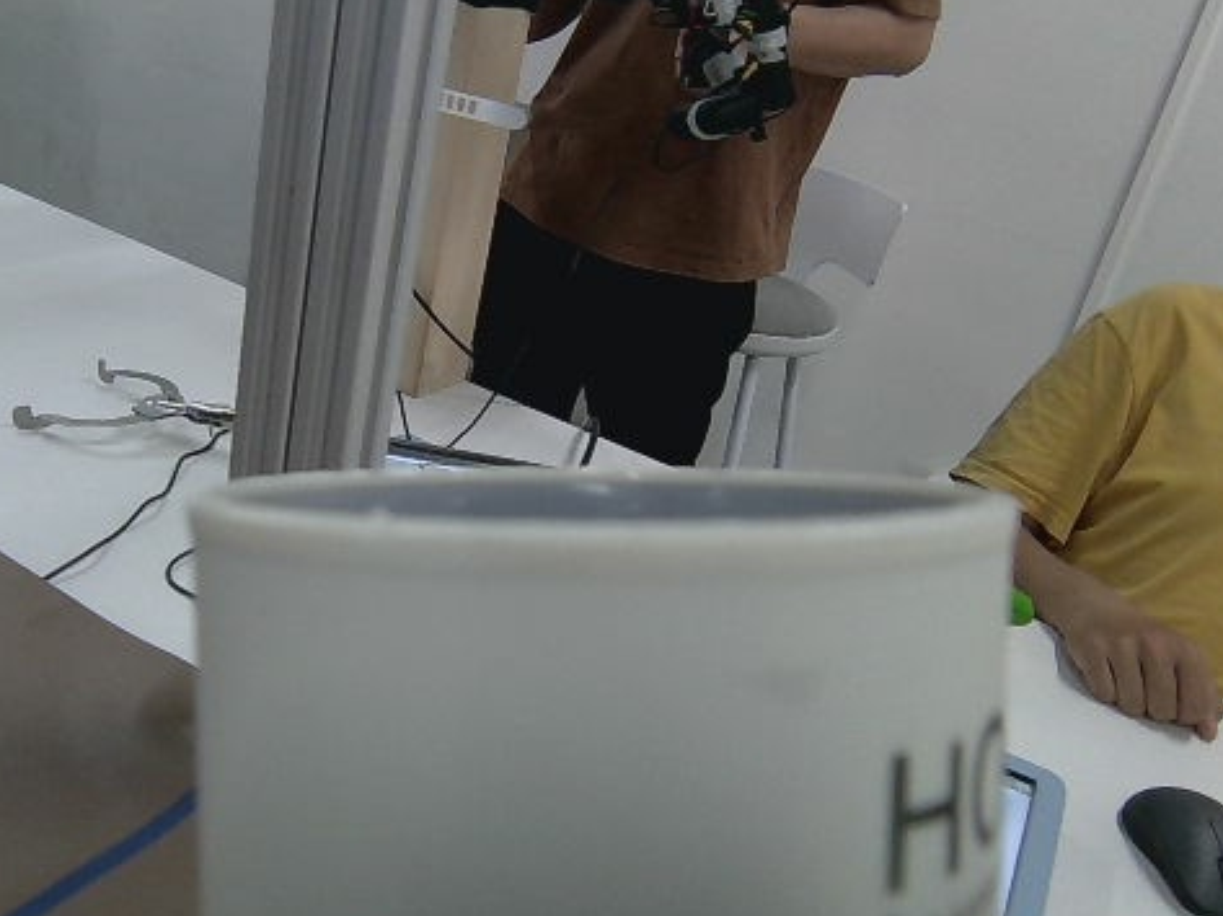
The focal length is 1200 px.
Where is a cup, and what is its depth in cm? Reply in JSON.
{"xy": [595, 772], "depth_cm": 11.2}
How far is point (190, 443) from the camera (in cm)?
107.3
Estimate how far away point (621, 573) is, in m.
0.111
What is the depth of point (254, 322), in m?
0.479
